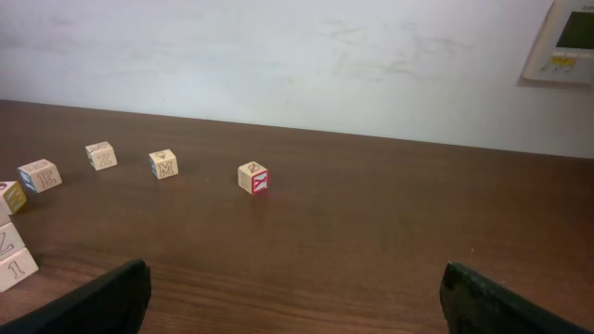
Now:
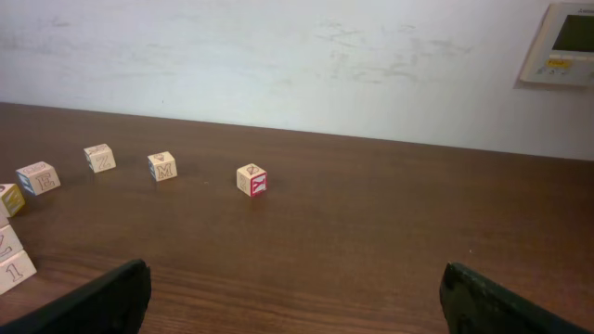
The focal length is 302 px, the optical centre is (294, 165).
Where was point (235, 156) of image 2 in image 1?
[237, 154]
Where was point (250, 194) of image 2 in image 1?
[251, 192]
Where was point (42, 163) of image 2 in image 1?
[43, 161]
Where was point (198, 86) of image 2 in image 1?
[199, 84]
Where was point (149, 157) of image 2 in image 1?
[151, 155]
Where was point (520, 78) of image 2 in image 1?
[523, 76]
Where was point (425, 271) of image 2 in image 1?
[427, 269]
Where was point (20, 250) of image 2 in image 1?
[22, 247]
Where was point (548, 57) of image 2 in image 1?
[552, 55]
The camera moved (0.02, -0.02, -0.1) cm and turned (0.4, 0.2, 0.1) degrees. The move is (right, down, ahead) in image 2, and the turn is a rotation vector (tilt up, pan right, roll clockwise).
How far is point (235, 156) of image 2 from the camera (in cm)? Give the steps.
In image 1: (237, 154)
Lens distortion: small
Without the rotation = (237, 154) rotated by (-0.4, -0.2, -0.1) degrees = (236, 156)
Parallax in x = 236 - 235 = 1 px, too small to triangulate
Depth by eye ≈ 51.9 cm
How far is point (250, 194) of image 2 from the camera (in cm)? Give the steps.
In image 1: (251, 192)
Lens distortion: small
Without the rotation = (251, 192) rotated by (-0.4, -0.2, -0.1) degrees = (250, 194)
Parallax in x = 250 - 250 = 0 px, too small to triangulate
Depth by eye ≈ 41.7 cm
